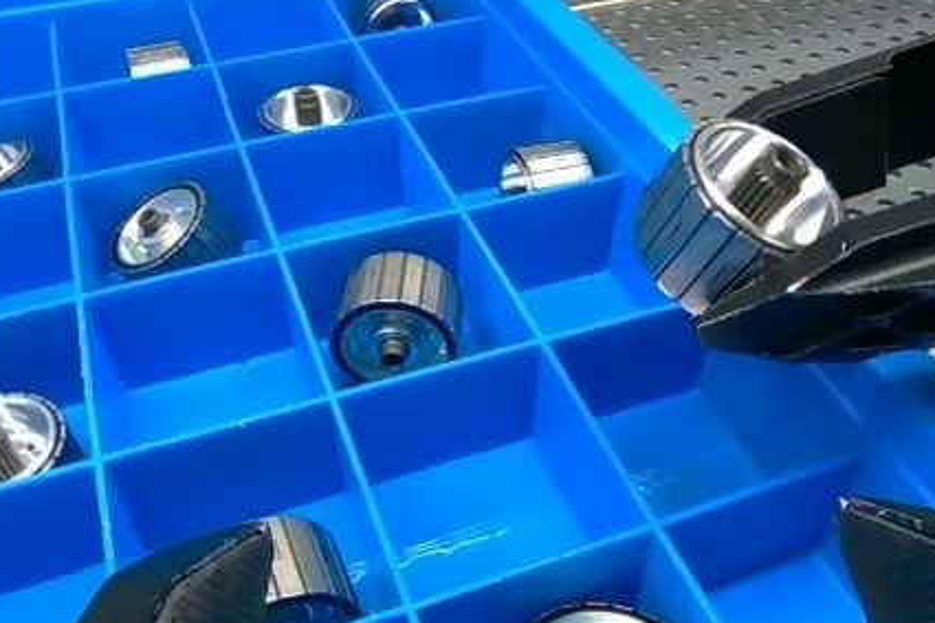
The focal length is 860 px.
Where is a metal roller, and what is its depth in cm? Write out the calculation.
Position in the image: (738, 201)
Endpoints: (642, 256), (804, 154)
Span in pixels = √((804 − 642)² + (256 − 154)²) = 191 px
True span ≈ 3.2 cm
Distance from the camera = focal length × true span ÷ span in pixels = 860 × 3.2 ÷ 191 = 14.4 cm
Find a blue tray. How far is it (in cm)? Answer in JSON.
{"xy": [599, 458], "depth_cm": 18.3}
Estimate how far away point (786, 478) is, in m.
0.170
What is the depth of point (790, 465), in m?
0.198
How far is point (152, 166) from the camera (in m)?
0.246
